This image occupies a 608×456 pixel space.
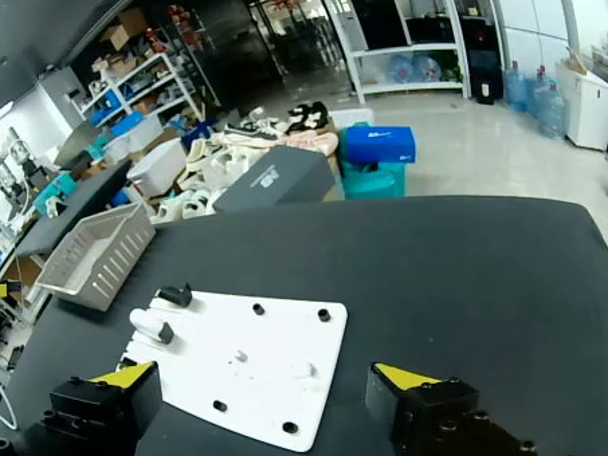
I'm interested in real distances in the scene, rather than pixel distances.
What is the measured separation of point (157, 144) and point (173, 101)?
1067 millimetres

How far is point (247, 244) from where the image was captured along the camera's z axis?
42.9 cm

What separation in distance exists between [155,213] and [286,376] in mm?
1683

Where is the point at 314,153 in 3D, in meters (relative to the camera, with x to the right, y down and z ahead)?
(0.037, -0.231, 0.857)

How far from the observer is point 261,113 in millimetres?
1364

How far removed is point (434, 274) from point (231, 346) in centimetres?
24.5

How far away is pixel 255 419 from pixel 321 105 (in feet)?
4.498

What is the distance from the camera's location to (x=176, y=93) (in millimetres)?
3127

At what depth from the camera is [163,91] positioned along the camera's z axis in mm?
3179

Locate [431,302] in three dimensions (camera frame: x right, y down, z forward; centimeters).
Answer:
(13.7, 7.4, 27.1)

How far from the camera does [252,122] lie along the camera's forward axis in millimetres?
1284

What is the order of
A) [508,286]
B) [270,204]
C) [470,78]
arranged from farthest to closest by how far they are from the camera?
[470,78]
[270,204]
[508,286]

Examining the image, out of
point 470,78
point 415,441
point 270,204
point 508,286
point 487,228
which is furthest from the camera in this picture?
point 470,78

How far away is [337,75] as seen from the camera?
3.636m

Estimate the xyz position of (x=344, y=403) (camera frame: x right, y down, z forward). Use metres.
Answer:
(0.042, 0.157, 0.221)

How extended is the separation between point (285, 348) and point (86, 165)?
3899 millimetres

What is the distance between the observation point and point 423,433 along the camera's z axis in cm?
6.4

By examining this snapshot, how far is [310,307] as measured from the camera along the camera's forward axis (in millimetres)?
303

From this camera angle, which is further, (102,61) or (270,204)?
(102,61)

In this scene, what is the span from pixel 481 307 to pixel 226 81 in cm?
433.2

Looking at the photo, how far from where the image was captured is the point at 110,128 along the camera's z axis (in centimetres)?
346.2

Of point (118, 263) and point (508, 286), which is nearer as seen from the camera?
point (508, 286)

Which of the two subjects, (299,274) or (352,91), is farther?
(352,91)
